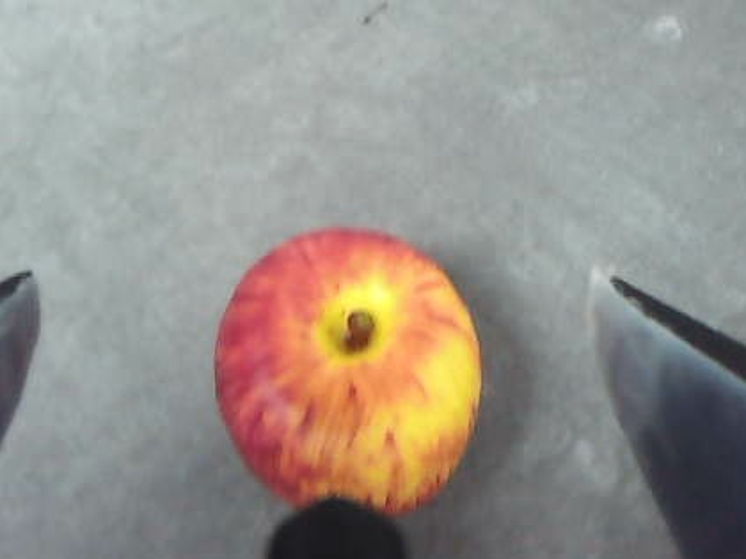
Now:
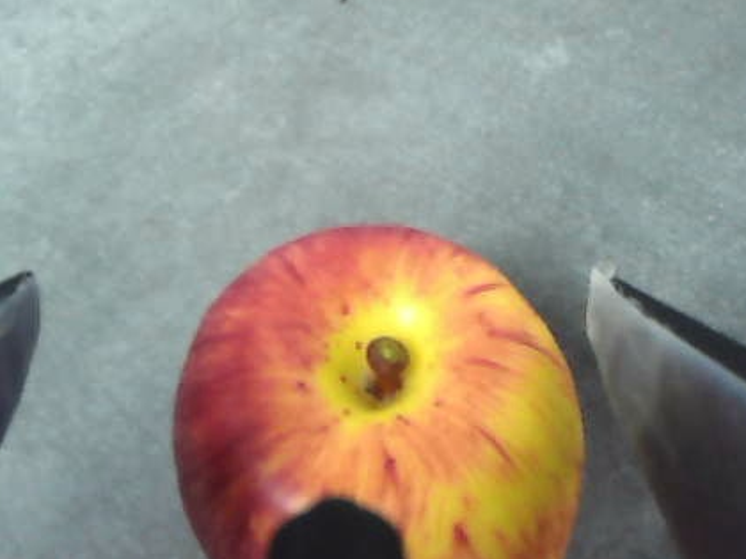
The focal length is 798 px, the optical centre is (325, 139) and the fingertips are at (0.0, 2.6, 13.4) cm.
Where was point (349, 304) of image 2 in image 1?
[340, 284]
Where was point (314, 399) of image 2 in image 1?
[310, 344]
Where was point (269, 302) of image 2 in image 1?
[287, 276]
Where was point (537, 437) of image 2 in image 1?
[446, 384]
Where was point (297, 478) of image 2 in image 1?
[294, 393]
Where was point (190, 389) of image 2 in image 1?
[230, 327]
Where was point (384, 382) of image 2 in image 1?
[356, 339]
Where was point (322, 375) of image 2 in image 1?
[317, 329]
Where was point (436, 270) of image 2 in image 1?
[401, 269]
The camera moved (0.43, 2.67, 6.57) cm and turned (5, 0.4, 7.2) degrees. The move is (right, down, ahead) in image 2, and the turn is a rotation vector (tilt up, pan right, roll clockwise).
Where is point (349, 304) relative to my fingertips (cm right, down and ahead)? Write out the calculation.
In image 1: (340, 284)
Lens distortion: small
Corrected for the turn = (340, 284) rotated by (-5, -0.4, -7.2) degrees = (358, 354)
Shift in y = 354 - 304 = 50 px
Pixels from centre = 354 - 139 = 215 px
Depth = (focal length × move down - pixels from centre × move ahead) / shift = (798 × 2.67 - 215 × 6.57) / 50 = (2130.66 - 1412.55) / 50 = 718.11 / 50 = 14.4 cm
Right of the camera = (x - centre x) × depth / focal length = (349 - 325) × 14.4 / 798 = 0.4 cm
Down from the camera = (y - centre y) × depth / focal length = (304 - 139) × 14.4 / 798 = 3.0 cm
Offset = (right, down, depth) - fingertips = (0.4, 3.0, 14.4) - (0.0, 2.6, 13.4) = (0.4, 0.4, 1.0) cm
Between the fingers? maybe
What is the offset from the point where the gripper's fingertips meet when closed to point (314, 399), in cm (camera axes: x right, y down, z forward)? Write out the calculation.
In image 1: (310, 344)
Lens distortion: small
Corrected for the turn = (310, 344) rotated by (-5, -0.4, -7.2) degrees = (335, 421)
Shift in y = 421 - 399 = 22 px
Pixels from centre = 421 - 139 = 282 px
Depth = (focal length × move down - pixels from centre × move ahead) / shift = (798 × 2.67 - 282 × 6.57) / 22 = (2130.66 - 1852.74) / 22 = 277.92 / 22 = 12.6 cm
Right of the camera = (x - centre x) × depth / focal length = (314 - 325) × 12.6 / 798 = -0.2 cm
Down from the camera = (y - centre y) × depth / focal length = (399 - 139) × 12.6 / 798 = 4.1 cm
Offset = (right, down, depth) - fingertips = (-0.2, 4.1, 12.6) - (0.0, 2.6, 13.4) = (-0.2, 1.5, -0.8) cm
Between the fingers? maybe
